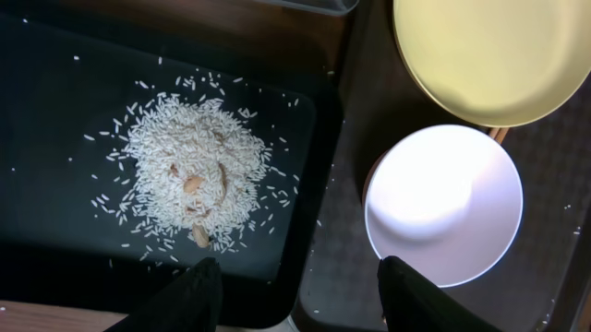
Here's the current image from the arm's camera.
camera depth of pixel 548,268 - 299 mm
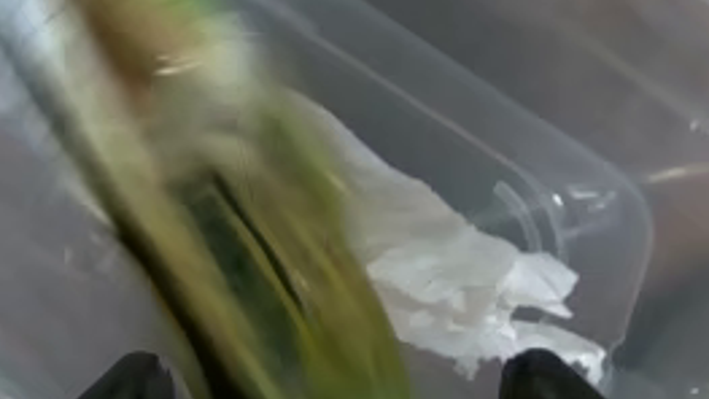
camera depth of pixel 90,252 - 203 mm
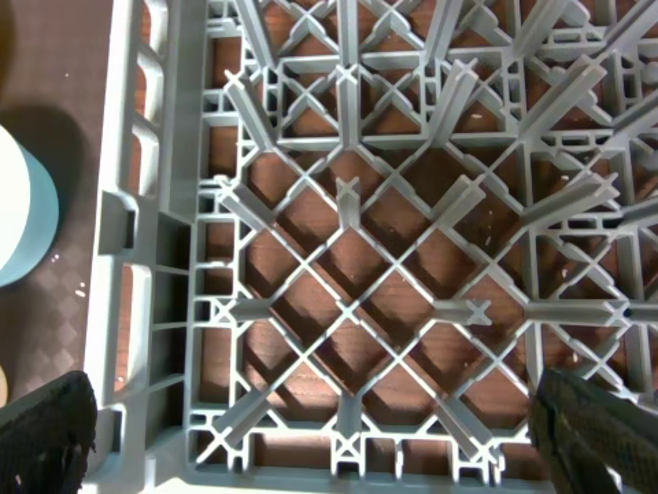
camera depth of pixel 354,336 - 275 mm
